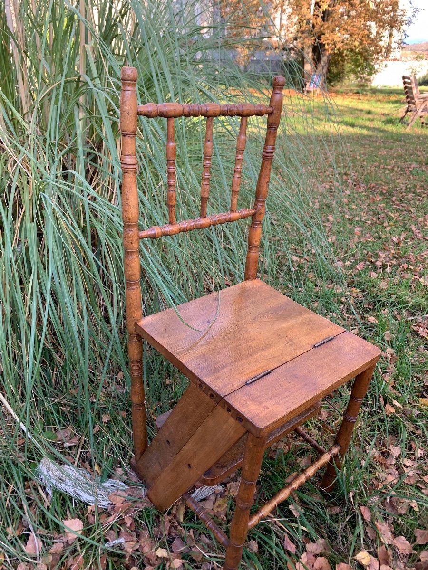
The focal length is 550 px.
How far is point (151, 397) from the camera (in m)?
1.514
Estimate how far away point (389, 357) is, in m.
1.800
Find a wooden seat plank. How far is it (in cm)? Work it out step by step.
Location: (234, 336)
Endpoints: (152, 344), (340, 327)
Apparent size = √((340 − 152)² + (344 − 327)²) = 189 px
Real size ≈ 40.9 cm
Depth = focal length × real size ÷ apparent size = 550 × 40.9 ÷ 189 = 119.0 cm
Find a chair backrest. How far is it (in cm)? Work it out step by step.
Location: (170, 154)
Endpoints: (127, 318), (277, 76)
Apparent size = √((277 − 127)² + (318 − 76)²) = 285 px
Real size ≈ 59.8 cm
Depth = focal length × real size ÷ apparent size = 550 × 59.8 ÷ 285 = 115.4 cm
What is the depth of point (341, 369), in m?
1.115
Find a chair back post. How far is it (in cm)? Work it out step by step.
Location: (131, 252)
Endpoints: (126, 67), (137, 458)
Apparent size = √((137 − 126)² + (458 − 67)²) = 391 px
Real size ≈ 79.0 cm
Depth = focal length × real size ÷ apparent size = 550 × 79.0 ÷ 391 = 111.1 cm
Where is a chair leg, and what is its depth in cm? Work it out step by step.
Location: (347, 427)
Endpoints: (325, 492), (373, 364)
Apparent size = √((373 − 325)² + (492 − 364)²) = 137 px
Real size ≈ 32.5 cm
Depth = focal length × real size ÷ apparent size = 550 × 32.5 ÷ 137 = 130.5 cm
